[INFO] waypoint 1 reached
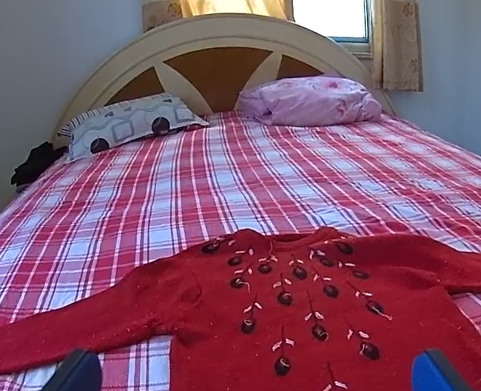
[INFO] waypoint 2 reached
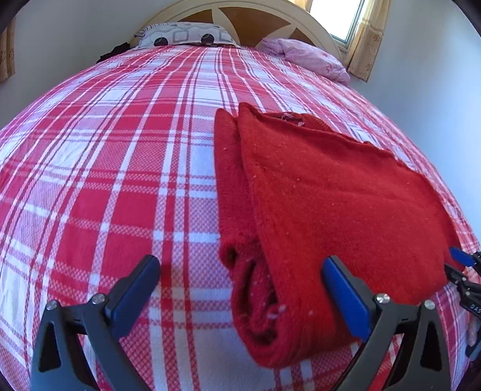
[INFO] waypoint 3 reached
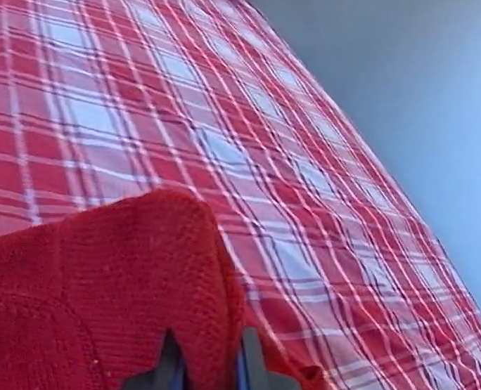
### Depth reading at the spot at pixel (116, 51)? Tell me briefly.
I'd estimate 0.51 m.

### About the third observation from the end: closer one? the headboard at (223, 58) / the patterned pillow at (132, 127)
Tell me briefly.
The patterned pillow is nearer the lens.

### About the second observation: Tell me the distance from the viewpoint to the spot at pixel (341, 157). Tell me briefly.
Its depth is about 0.22 m.

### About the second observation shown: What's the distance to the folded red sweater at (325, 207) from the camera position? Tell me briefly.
About 0.14 m.

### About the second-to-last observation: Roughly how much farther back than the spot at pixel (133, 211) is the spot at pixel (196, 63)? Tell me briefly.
Looks like 0.37 m.

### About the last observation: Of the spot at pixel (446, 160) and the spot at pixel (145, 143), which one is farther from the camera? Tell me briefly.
The spot at pixel (446, 160) is further.

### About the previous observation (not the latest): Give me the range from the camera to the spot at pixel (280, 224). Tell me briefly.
That's 0.11 m.

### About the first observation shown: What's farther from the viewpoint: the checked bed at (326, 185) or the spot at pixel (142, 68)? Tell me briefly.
Farther: the spot at pixel (142, 68)

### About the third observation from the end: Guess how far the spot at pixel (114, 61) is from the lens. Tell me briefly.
Roughly 1.80 m.

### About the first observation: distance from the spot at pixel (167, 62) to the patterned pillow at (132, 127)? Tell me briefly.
Roughly 0.54 m.

